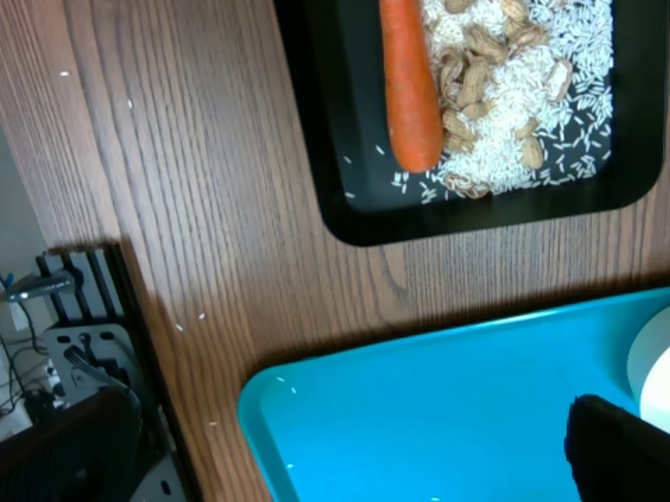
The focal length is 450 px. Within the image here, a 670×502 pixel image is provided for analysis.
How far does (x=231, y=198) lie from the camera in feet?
1.03

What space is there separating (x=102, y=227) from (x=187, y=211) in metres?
0.07

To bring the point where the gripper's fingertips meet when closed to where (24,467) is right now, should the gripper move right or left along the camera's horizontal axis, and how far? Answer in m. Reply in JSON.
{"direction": "left", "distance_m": 0.047}

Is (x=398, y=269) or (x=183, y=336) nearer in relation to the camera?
(x=398, y=269)

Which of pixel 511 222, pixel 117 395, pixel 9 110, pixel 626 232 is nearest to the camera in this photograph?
pixel 117 395

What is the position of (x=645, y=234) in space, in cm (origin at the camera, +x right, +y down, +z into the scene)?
(20.1, -1.0, 28.4)

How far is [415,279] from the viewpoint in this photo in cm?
31.6

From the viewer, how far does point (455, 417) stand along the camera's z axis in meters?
0.35

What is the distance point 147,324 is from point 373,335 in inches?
6.92

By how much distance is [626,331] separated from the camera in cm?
30.6

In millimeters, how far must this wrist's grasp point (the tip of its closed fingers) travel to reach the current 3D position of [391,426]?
287

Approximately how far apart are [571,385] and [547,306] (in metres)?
0.07

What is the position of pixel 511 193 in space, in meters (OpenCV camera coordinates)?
(0.111, -0.036, 0.281)

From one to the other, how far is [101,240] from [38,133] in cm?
8.2

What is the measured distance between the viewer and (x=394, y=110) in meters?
0.26

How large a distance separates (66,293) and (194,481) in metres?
0.21

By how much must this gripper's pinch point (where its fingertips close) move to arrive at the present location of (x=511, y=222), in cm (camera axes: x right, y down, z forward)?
(10.0, -5.0, 16.4)

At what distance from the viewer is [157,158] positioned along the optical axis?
12.18 inches

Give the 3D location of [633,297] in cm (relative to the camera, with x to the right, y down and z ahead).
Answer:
(19.8, 3.1, 29.1)

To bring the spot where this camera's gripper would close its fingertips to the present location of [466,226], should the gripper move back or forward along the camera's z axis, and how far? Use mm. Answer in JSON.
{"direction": "forward", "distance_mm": 171}

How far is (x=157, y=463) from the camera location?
0.37 m

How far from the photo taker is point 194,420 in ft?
1.27

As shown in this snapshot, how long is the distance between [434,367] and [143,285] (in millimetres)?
227

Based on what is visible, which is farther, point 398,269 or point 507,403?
point 507,403

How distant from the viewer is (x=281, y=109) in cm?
28.8

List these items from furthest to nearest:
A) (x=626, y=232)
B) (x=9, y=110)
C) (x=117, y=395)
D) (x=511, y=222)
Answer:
(x=9, y=110), (x=626, y=232), (x=511, y=222), (x=117, y=395)
